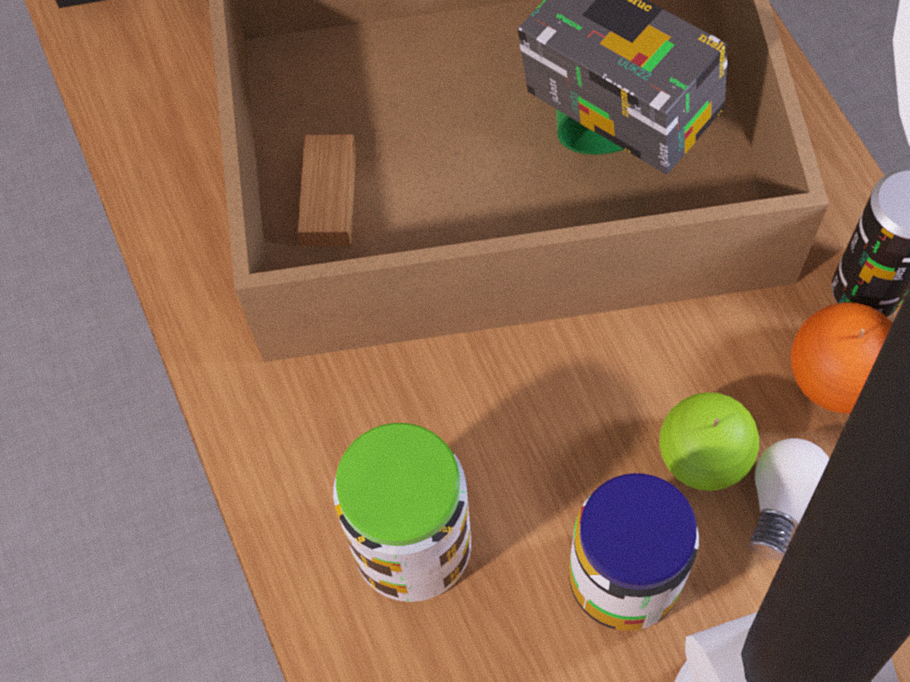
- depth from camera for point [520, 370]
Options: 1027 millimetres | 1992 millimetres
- 1027 millimetres
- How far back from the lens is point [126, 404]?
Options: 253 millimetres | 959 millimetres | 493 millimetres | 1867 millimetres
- 1867 millimetres
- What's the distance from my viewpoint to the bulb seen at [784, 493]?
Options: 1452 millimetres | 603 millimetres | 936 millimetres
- 936 millimetres
